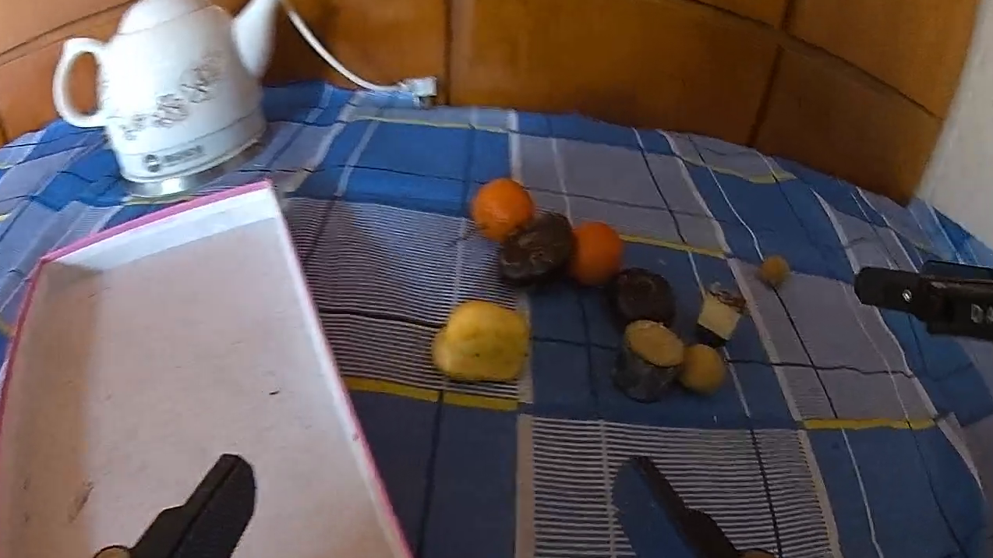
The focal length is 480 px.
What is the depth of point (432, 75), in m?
0.478
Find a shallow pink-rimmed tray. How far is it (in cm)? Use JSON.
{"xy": [171, 344], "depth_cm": 23.9}
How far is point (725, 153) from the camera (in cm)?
44.5
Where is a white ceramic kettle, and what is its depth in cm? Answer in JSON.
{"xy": [179, 66], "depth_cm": 29.6}
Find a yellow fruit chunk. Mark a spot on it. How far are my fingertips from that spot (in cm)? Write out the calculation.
Where the fingertips would meet: pixel (432, 448), depth: about 13.1 cm
Yellow fruit chunk: pixel (482, 344), depth: about 22.4 cm
Ahead = object depth - fingertip depth = 22.4 - 13.1 = 9.3 cm
Right of the fingertips: about 2.4 cm
Down from the fingertips: about -2.5 cm
Total distance = sqrt(ahead^2 + right^2 + down^2) = sqrt(9.3^2 + 2.4^2 + (-2.5)^2) = 9.9 cm
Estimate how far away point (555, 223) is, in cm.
28.0
